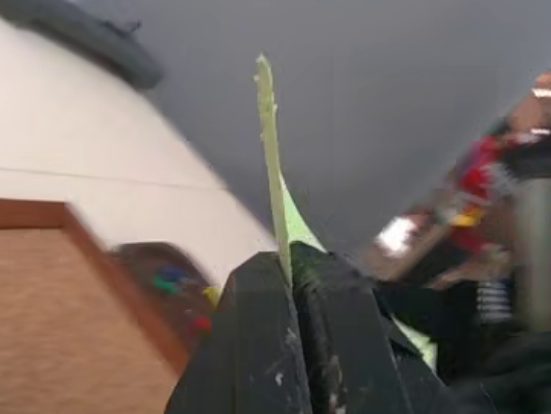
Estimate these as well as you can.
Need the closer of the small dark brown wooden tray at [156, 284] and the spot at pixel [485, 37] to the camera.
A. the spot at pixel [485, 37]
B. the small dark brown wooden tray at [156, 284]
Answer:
B.
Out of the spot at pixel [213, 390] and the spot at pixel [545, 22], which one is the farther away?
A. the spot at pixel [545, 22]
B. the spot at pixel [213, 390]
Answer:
A.
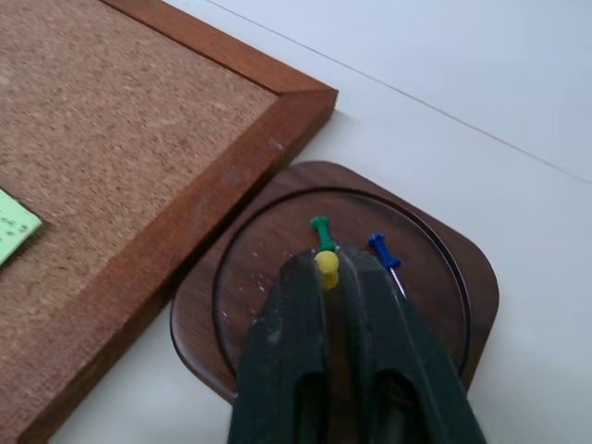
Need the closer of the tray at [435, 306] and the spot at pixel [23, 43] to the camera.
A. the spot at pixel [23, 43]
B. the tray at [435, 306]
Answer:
B.
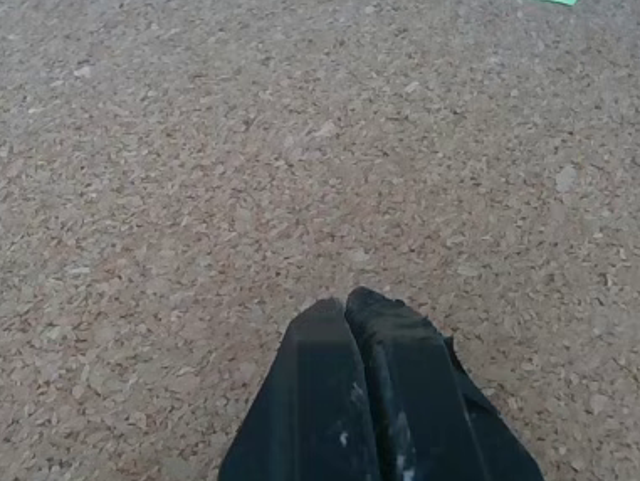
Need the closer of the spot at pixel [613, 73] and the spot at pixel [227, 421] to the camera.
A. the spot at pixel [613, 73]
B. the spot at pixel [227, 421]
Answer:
B.
